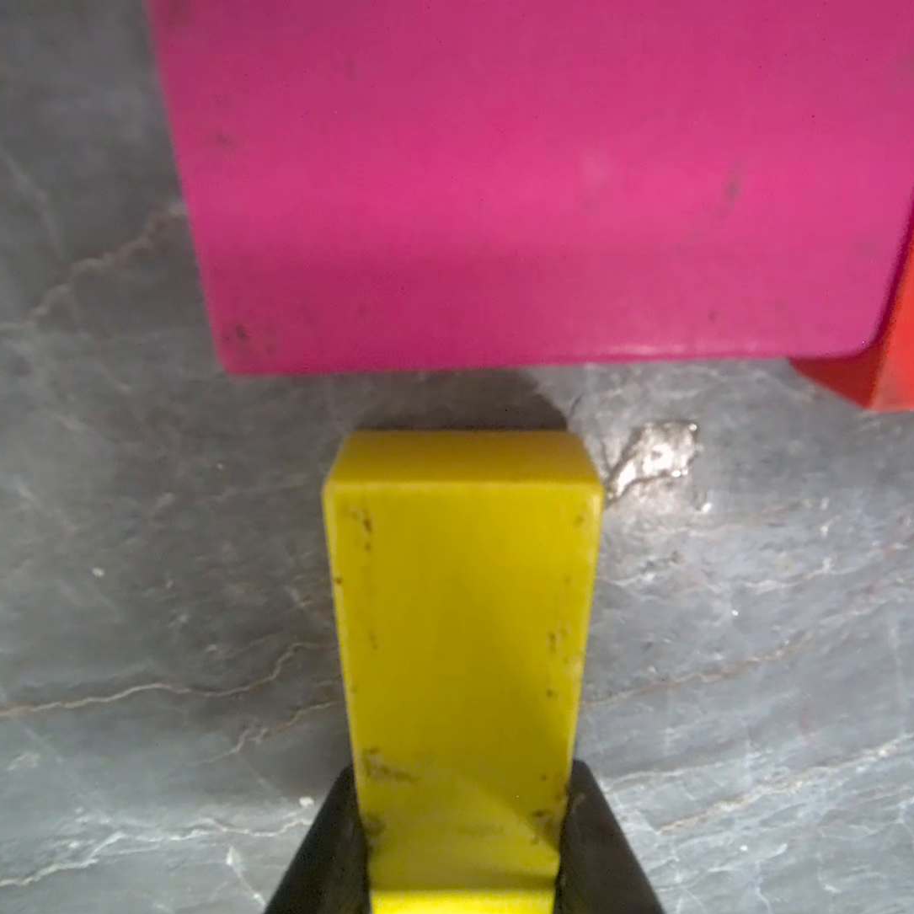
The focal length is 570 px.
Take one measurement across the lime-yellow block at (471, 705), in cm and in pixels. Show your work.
Physical size ≈ 2.8 cm
Endpoints: (348, 705), (577, 705)
Apparent size = 577 - 348 = 229 px
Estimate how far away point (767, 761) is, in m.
0.10
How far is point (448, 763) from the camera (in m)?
0.07
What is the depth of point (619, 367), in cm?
6.7
